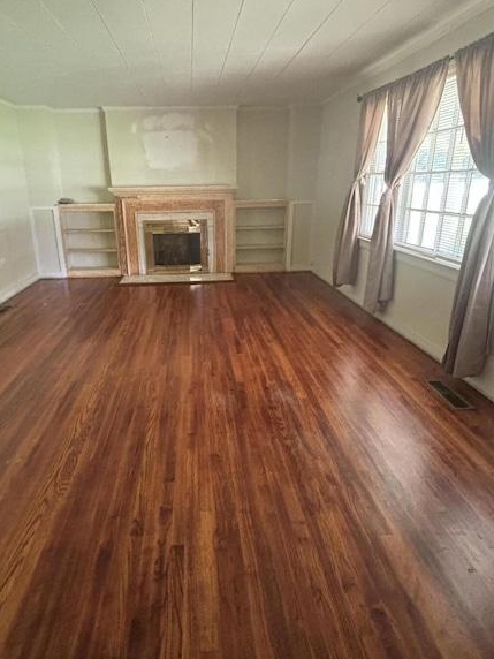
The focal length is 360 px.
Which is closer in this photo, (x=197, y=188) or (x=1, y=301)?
(x=1, y=301)

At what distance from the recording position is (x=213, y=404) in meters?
2.47

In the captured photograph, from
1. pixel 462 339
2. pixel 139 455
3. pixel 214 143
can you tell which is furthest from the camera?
pixel 214 143

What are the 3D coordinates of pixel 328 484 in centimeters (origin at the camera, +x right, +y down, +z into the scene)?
(38, 75, 190)

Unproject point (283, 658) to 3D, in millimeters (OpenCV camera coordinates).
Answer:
(101, 1017, 1212)

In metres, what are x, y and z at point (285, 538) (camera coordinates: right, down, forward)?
(0.14, 0.86, 1.60)

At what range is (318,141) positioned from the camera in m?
5.69

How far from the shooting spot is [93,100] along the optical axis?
4702 mm

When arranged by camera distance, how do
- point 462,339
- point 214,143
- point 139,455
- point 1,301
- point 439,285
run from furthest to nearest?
1. point 214,143
2. point 1,301
3. point 439,285
4. point 462,339
5. point 139,455

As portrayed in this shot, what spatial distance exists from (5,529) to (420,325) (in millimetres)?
3351

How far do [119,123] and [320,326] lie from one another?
4.24m

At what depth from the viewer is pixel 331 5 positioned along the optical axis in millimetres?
2427

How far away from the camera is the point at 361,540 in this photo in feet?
5.32

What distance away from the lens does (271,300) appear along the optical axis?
473 centimetres

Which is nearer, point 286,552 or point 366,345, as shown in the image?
point 286,552

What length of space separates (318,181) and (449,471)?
15.9ft

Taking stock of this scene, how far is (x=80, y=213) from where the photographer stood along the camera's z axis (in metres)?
5.62

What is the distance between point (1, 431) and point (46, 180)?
15.1ft

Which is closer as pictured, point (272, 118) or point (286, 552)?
point (286, 552)

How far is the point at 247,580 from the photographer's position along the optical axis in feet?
4.66

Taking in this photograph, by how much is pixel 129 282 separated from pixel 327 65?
12.1 feet

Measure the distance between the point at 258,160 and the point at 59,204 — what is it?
3267 mm

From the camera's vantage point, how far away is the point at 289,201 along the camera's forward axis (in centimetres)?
594
